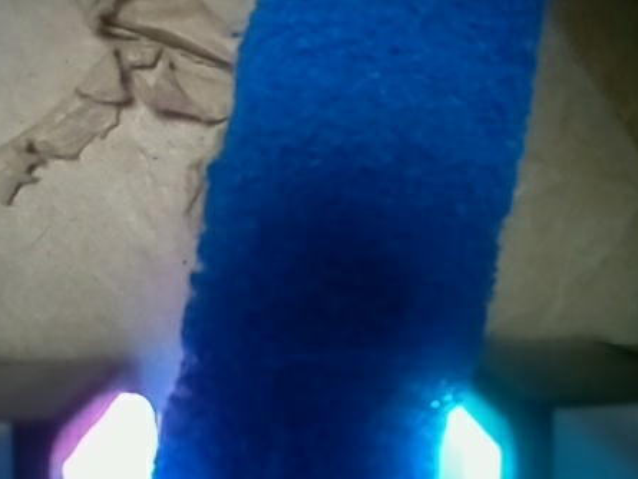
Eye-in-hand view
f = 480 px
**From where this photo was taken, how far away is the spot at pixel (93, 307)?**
The depth is 66 mm.

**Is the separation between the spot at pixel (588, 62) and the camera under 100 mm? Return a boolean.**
True

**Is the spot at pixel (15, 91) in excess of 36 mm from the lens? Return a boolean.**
True

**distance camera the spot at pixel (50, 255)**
The depth is 64 mm.

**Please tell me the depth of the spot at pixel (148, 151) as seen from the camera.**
Roughly 64 mm from the viewpoint.

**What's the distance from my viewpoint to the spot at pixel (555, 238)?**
Roughly 73 mm.

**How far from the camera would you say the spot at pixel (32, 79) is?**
That's 61 mm.

